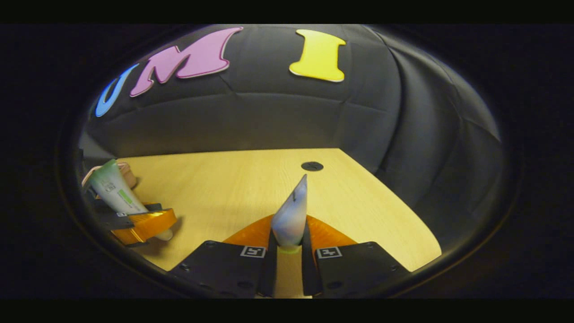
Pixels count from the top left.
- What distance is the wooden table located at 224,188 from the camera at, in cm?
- It's about 30.0 centimetres away.
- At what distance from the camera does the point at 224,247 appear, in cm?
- Roughly 6.8 centimetres from the viewpoint.
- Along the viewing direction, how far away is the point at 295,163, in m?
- Depth: 0.422 metres.
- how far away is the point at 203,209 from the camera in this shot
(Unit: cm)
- Approximately 23.5 centimetres.
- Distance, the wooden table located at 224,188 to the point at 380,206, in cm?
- Straight line: 37.3 centimetres.
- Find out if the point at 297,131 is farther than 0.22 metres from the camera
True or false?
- True.
